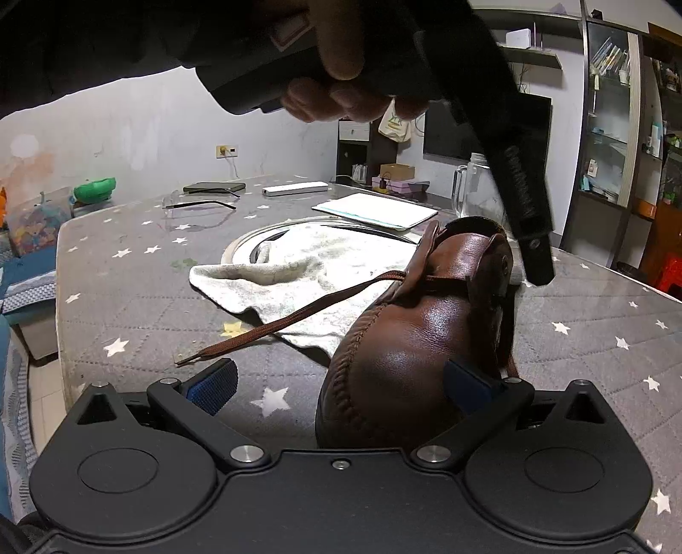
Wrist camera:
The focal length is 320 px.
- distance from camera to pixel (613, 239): 1.53 metres
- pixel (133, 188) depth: 1.63 metres
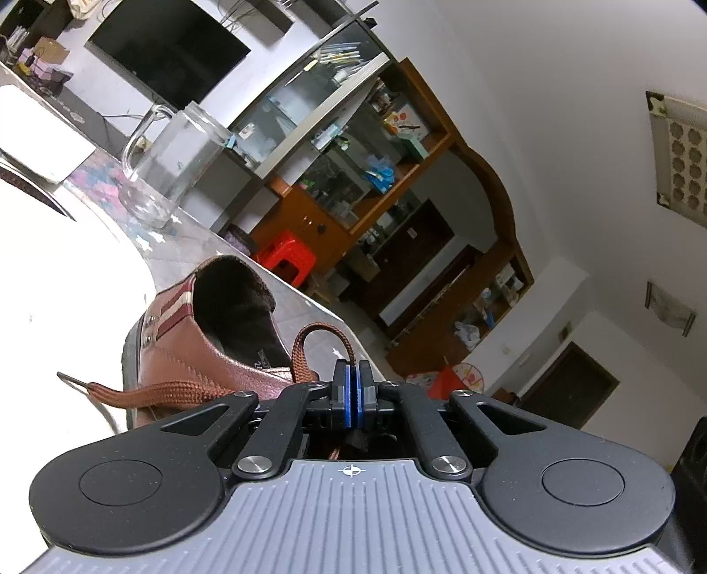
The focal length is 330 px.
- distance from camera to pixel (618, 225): 2.41 metres
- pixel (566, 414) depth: 3.41 metres
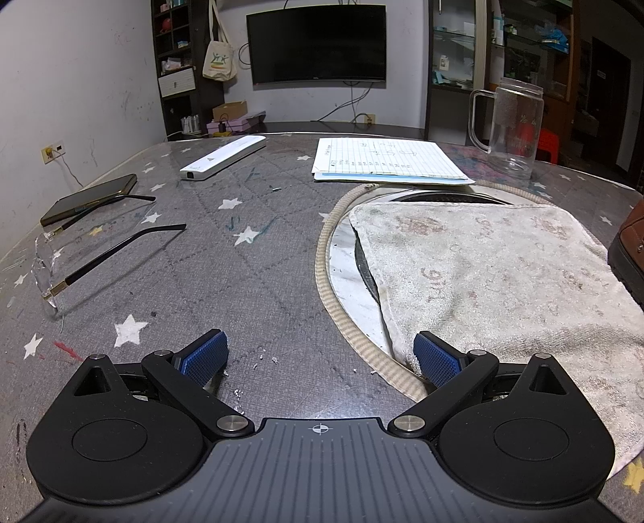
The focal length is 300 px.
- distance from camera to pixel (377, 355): 0.15 metres
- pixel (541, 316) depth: 0.15 metres
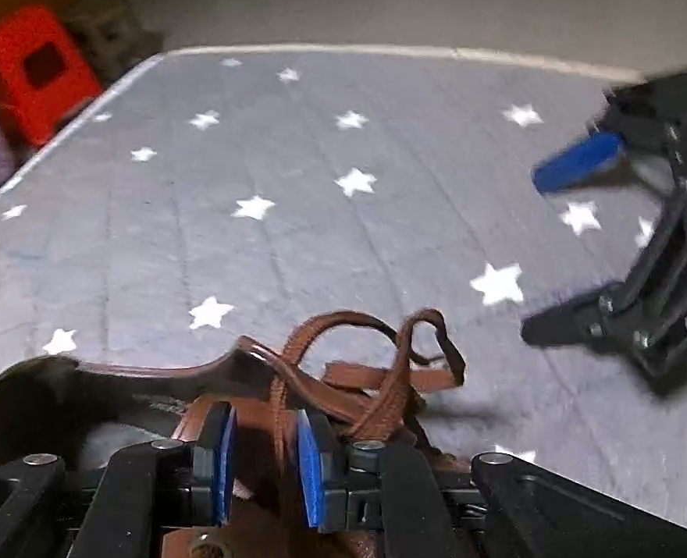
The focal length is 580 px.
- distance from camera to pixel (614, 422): 0.23 metres
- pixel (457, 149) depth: 0.38 metres
